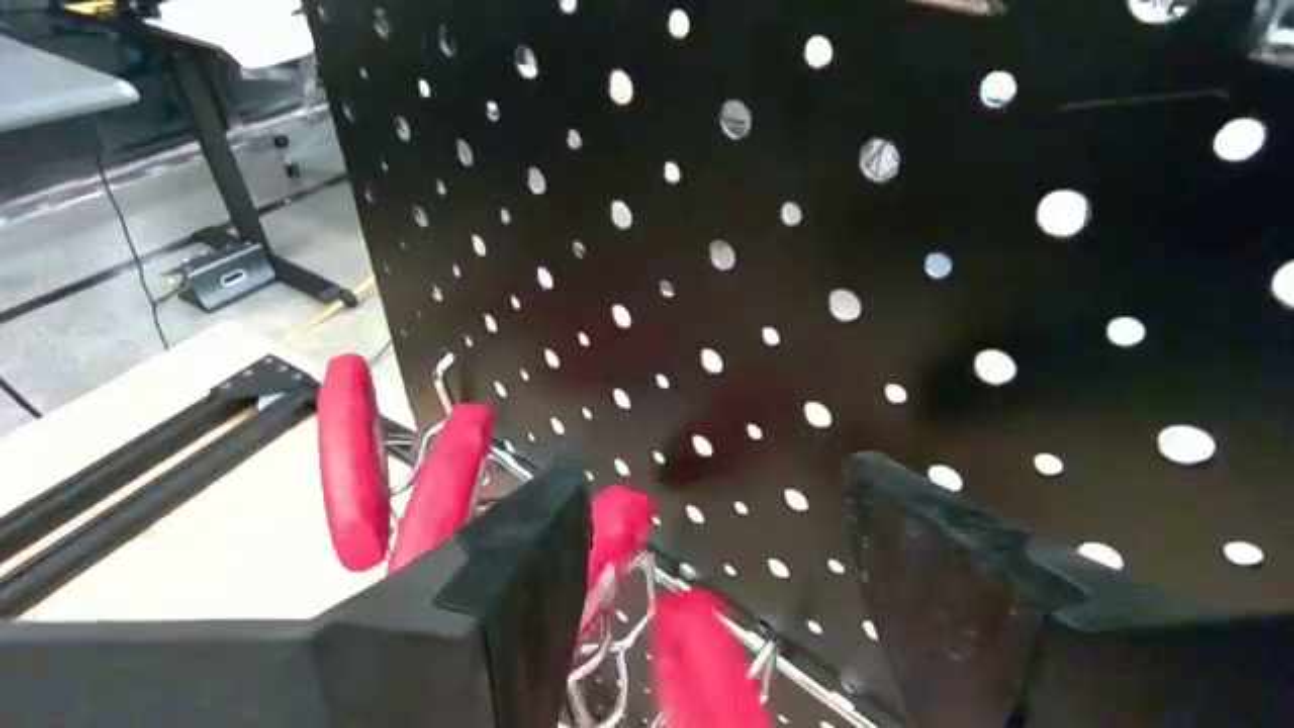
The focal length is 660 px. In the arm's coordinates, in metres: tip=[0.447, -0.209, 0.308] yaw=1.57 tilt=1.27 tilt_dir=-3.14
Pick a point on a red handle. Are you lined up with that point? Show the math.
Red handle: at (352, 453)
Going straight down, the gripper lands at: (708, 632)
Gap right in the image ≈ -0.092 m
Gap up in the image ≈ 0.047 m
Image right, in the arm's axes = (cos(yaw), sin(yaw)) = (cos(1.57), sin(1.57)) = (0.001, 1.000)
Image up, in the arm's axes = (-sin(yaw), cos(yaw)) = (-1.000, 0.001)
Move = gap right × image right + gap up × image up = -0.092 × (0.001, 1.000) + 0.047 × (-1.000, 0.001) = (-0.047, -0.092) m
Goal = tip + move = (0.447, -0.209) + (-0.047, -0.092) = (0.400, -0.301) m
Length of the move = √((-0.047)² + (-0.092)²) = 0.103 m
Lined up (within 0.02 m)? 0.103 ≥ 0.02, so no
